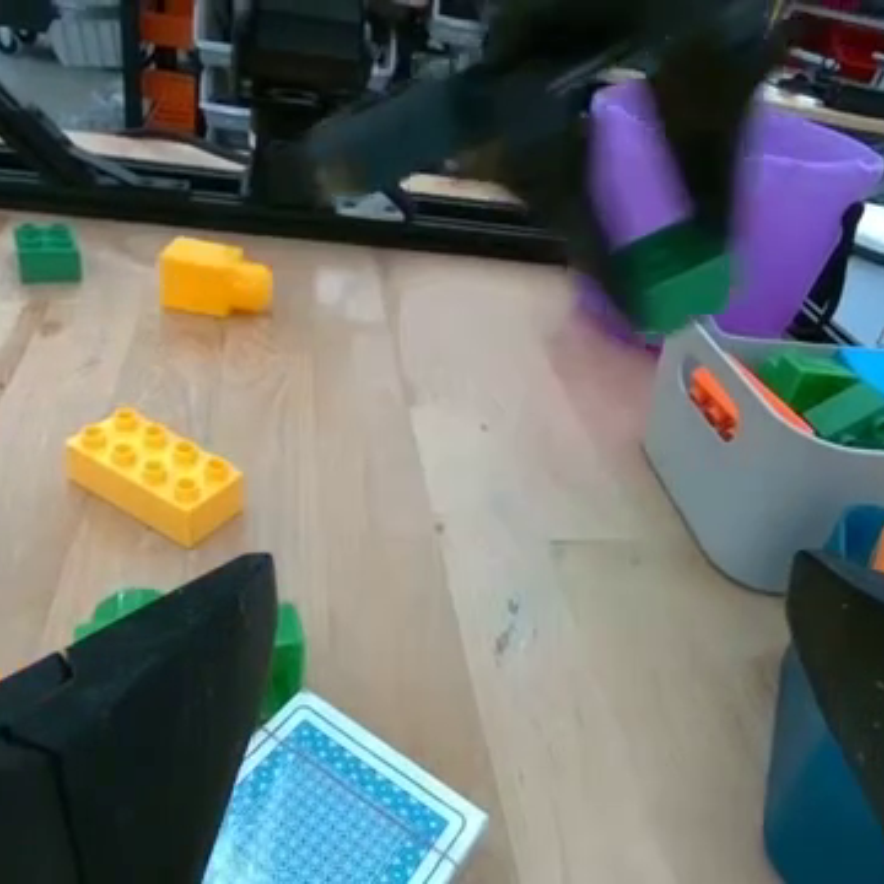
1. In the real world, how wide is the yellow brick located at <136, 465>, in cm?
3.6 cm
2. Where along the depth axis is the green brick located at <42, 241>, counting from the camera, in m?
0.441 m
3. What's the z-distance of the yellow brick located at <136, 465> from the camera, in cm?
30.3 cm
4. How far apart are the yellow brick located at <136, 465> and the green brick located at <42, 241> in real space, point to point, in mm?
213 mm
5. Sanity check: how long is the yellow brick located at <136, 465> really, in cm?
6.5 cm
